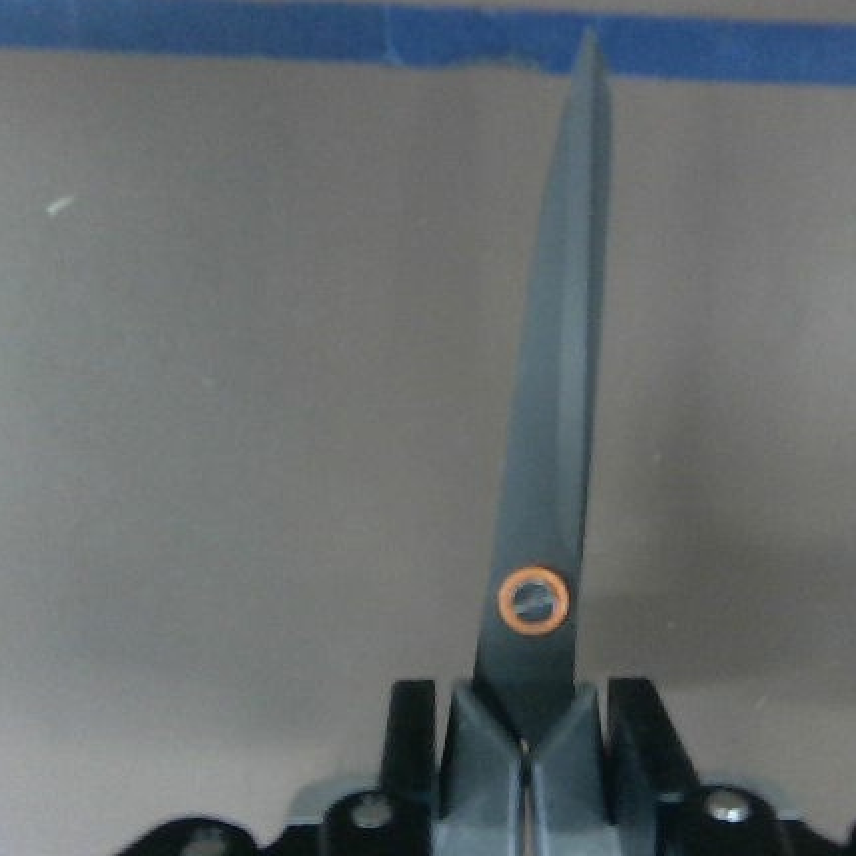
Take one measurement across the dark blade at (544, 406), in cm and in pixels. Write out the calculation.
Physical size ≈ 9.8 cm
Edges: (520, 735), (567, 98)
Size in pixels = √((567 - 520)² + (735 - 98)²) = 639 px
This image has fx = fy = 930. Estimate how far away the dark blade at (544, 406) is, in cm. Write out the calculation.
Distance from the camera = focal length · physical size / size in pixels = 930 · 9.8 / 639 = 14.3 cm
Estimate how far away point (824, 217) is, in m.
0.175
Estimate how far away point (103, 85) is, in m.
0.178
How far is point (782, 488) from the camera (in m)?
0.186
